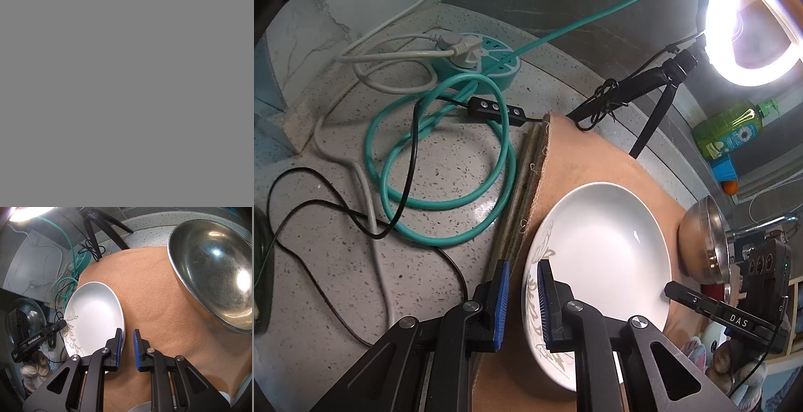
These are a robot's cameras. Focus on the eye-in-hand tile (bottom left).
The tan felt mat seen at <149, 301> and the black tripod seen at <103, 228> are 17.0 cm apart.
The point at <92, 274> lies at a distance from the point at <131, 376> of about 23.2 cm.
The point at <58, 242> lies at a distance from the point at <120, 329> of about 50.2 cm.
